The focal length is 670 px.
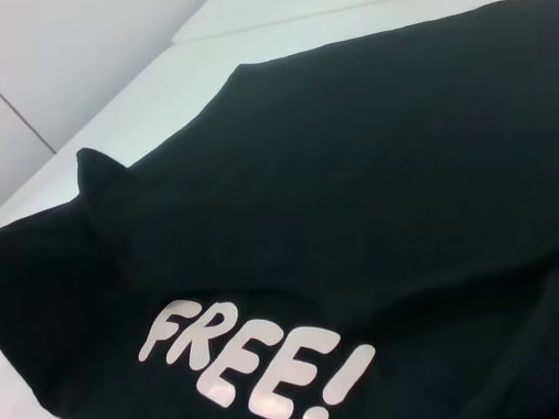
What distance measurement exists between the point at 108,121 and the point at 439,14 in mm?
459

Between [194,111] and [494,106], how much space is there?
36.4cm

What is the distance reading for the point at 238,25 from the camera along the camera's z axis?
832mm

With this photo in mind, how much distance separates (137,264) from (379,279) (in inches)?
6.80

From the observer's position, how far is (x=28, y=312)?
0.420 meters

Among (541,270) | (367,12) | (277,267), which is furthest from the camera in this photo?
(367,12)

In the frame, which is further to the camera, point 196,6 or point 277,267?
point 196,6

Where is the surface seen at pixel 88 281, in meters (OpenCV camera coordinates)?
(-0.125, 0.047, 0.435)

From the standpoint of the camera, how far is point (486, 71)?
441mm

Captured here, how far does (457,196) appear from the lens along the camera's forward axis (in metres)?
0.371

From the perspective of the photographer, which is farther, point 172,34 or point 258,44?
point 172,34

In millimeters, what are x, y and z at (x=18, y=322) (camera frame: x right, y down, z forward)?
(-164, 71, 418)

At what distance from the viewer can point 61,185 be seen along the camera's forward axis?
0.766 m

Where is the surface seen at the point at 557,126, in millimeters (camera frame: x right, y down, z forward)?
(151, -45, 370)

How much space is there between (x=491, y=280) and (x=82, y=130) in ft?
2.245

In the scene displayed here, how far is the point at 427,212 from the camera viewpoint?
37.4 centimetres

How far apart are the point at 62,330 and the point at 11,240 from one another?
6.5 centimetres

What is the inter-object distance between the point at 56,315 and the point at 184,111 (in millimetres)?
341

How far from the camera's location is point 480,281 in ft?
1.044

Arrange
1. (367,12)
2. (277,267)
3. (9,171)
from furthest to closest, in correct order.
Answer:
(9,171), (367,12), (277,267)

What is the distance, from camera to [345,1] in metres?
0.689

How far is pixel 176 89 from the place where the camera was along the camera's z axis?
0.784 metres

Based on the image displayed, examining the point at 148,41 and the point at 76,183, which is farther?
the point at 148,41
